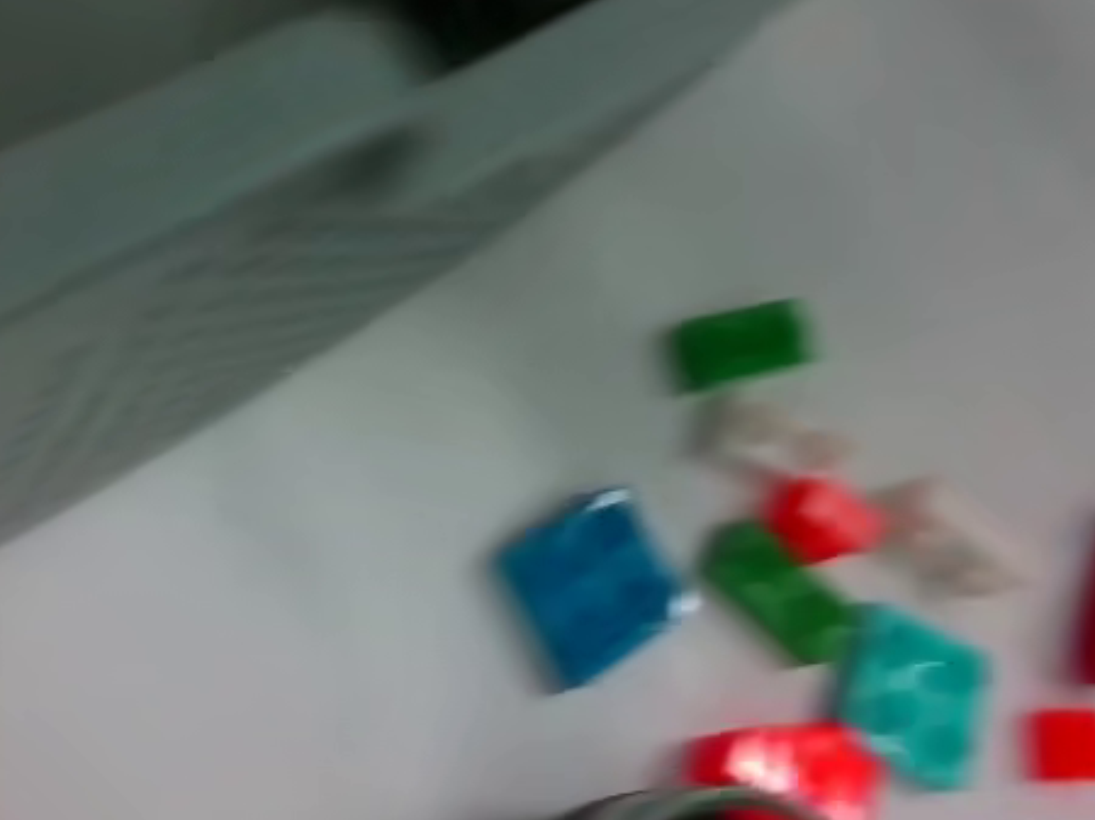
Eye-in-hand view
Q: depth of the green block seen at (755, 575)
No need to be exact.
A: 12 inches
